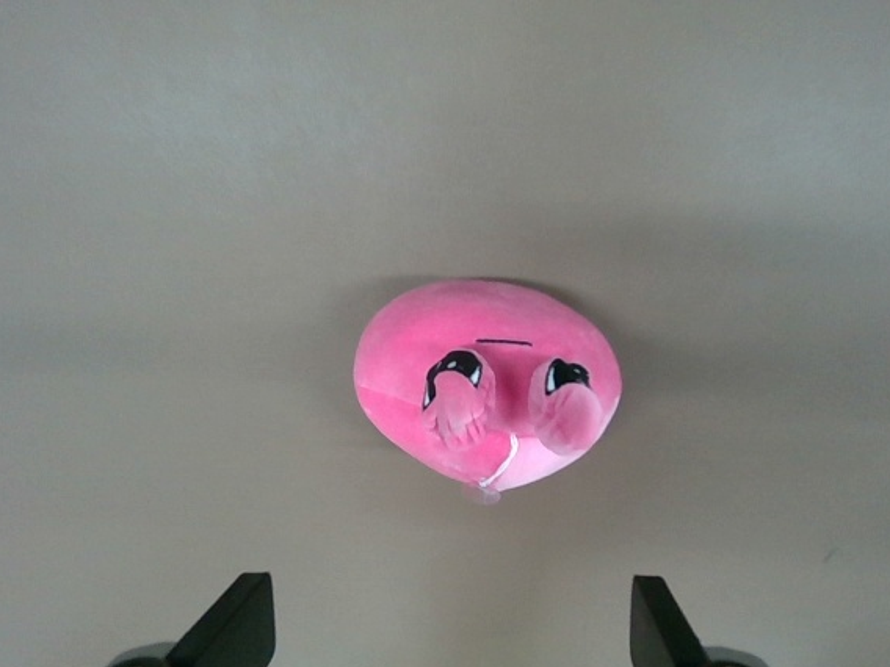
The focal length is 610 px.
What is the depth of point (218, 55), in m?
0.429
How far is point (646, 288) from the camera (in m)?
0.499
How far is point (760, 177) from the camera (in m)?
0.472
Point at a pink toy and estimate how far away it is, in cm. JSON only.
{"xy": [488, 379], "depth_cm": 34.5}
